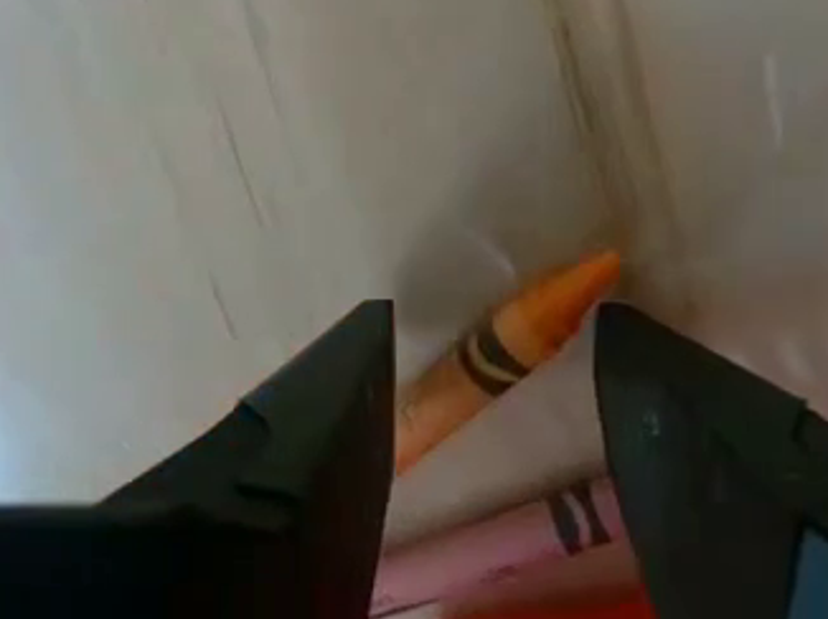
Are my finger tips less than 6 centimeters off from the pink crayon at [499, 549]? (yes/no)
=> Yes
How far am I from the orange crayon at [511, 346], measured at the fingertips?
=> Roughly 3 millimeters.
